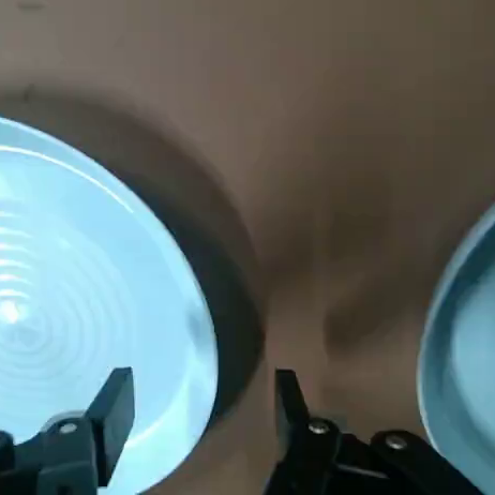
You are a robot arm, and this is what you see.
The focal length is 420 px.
The horizontal offset in the image from the tool tip to the blue plate near (12, 303) is 9 cm to the left.
The forward offset of the blue plate near (12, 303) from the gripper's fingertips along the approach axis is 3 cm.
